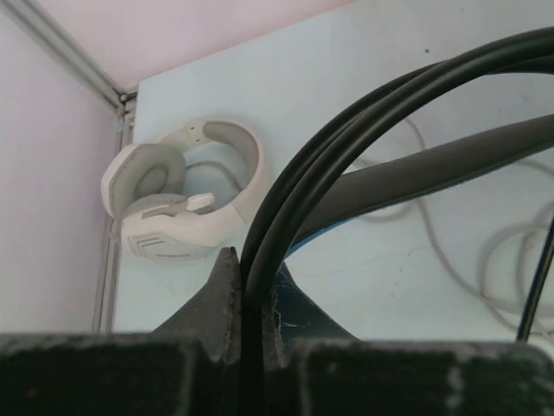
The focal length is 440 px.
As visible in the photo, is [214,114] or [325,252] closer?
[325,252]

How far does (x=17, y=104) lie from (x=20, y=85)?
3.1 cm

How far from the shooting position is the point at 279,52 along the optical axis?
2.112 ft

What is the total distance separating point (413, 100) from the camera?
0.319 ft

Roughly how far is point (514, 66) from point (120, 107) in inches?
29.74

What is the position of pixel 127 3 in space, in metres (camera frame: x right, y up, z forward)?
(-0.216, 0.295, 0.615)

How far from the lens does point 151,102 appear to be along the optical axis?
69.9 centimetres

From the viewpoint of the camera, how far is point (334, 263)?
0.474m

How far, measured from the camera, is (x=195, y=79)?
68.5 centimetres

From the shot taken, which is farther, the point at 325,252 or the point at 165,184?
the point at 165,184

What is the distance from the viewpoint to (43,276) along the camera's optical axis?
549 millimetres

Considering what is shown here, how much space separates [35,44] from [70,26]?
5.7 centimetres

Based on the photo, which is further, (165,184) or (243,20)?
(243,20)

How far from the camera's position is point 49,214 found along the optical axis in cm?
57.9

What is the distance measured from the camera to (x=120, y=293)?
1.832 feet

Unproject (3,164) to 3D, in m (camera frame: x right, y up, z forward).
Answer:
(-0.342, 0.054, 0.527)

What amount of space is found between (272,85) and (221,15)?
13.9 centimetres
